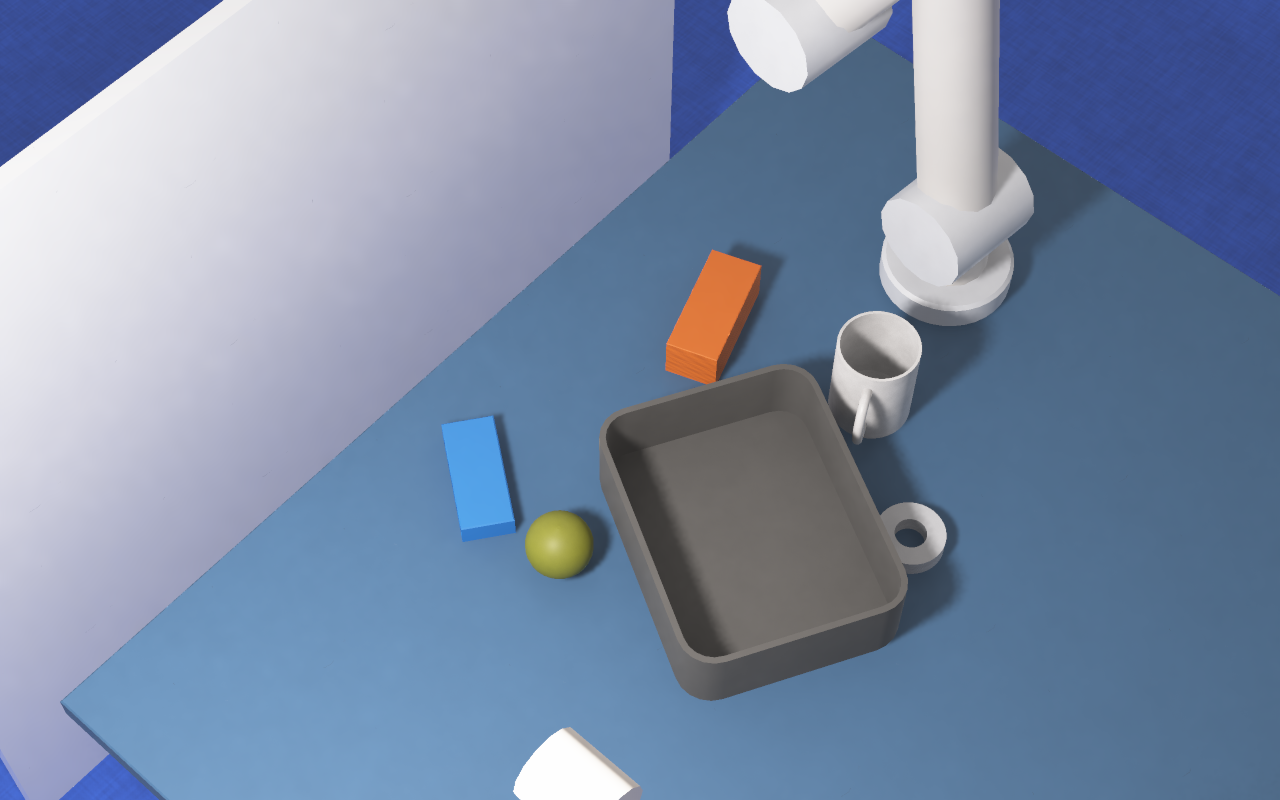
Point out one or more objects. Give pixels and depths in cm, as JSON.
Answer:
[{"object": "ball", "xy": [559, 544], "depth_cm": 206.3}]

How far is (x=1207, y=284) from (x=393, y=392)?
103.7 cm

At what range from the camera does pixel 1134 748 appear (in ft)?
6.635

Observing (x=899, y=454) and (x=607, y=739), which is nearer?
(x=607, y=739)

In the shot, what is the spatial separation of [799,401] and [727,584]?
21.0 centimetres

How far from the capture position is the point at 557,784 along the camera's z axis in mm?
1345

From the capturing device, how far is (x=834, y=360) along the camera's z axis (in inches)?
85.15

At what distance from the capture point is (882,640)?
206.2cm

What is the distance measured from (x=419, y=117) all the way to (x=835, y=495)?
0.662 m

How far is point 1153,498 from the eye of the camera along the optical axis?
216.9cm

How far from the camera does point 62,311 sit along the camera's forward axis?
212.0 cm

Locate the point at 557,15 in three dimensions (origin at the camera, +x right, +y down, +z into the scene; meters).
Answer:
(-0.097, -0.451, 2.541)

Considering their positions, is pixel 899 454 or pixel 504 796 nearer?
pixel 504 796

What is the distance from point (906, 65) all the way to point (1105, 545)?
0.644 metres

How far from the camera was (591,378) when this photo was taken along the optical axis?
2.241m

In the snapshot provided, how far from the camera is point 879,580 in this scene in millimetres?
2105

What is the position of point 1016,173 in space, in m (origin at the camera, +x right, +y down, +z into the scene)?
(0.382, -0.230, 2.197)
